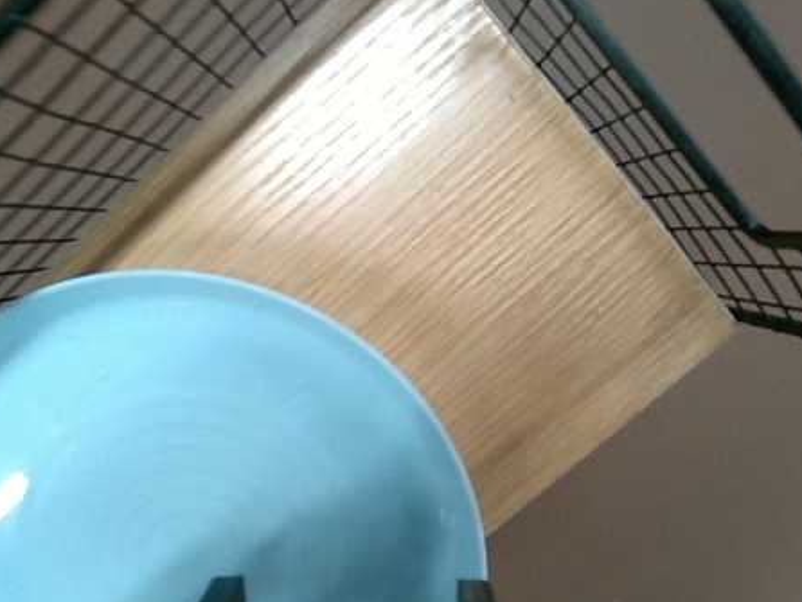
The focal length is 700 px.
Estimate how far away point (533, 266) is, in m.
0.208
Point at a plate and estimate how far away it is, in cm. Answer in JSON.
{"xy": [92, 475], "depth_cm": 21.5}
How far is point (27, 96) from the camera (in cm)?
35.0
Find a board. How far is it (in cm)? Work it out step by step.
Position in the image: (416, 239)
Edges: (229, 101), (575, 461)
Size in pixels = sqrt((575 - 229)^2 + (461 - 101)^2) = 499 px
Actual size: about 15.1 cm
Depth = focal length * actual size / size in pixels = 700 * 15.1 / 499 = 21.2 cm
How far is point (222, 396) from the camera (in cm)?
20.8
